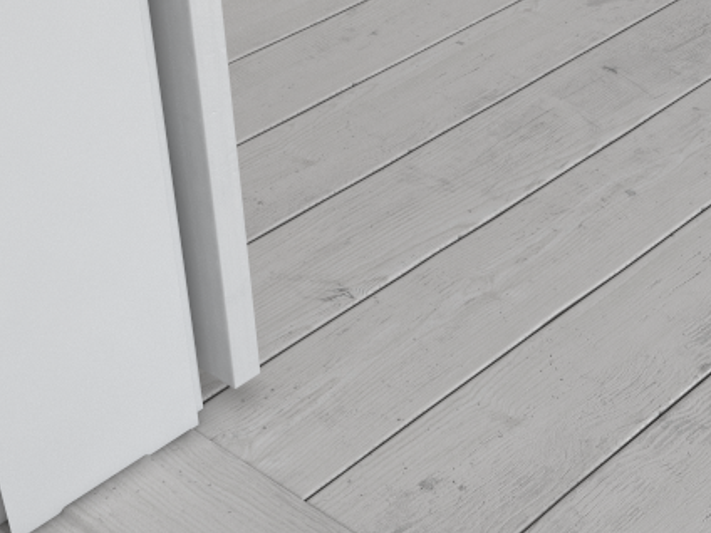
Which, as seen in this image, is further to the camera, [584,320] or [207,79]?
[584,320]

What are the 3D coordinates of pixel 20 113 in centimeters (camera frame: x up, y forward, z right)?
(11, 113, -25)

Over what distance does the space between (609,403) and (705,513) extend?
0.17 metres

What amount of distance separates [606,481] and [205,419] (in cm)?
39

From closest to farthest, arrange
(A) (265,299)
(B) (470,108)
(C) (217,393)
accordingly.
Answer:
(C) (217,393), (A) (265,299), (B) (470,108)

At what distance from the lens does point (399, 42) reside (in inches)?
81.9

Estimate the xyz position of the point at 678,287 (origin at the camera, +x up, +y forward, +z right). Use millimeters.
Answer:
(-22, 1571, 344)

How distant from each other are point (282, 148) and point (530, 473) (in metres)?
0.66

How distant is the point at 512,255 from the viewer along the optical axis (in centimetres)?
163

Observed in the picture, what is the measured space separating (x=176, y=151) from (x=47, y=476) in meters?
0.30

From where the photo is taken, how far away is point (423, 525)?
1292 millimetres

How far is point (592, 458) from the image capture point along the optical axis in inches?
53.3

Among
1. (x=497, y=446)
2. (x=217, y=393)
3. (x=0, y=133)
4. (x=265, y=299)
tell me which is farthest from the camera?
(x=265, y=299)

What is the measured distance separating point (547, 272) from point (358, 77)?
20.2 inches

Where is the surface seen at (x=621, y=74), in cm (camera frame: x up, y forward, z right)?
(25, 198, 35)

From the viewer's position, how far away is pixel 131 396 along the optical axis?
52.5 inches

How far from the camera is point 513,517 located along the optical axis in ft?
4.25

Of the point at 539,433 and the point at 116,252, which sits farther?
the point at 539,433

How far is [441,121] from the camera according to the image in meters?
1.89

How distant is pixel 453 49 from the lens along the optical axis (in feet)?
6.75

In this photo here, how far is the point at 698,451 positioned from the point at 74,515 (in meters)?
0.57

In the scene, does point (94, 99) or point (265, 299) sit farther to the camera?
point (265, 299)

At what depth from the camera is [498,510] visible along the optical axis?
1302mm
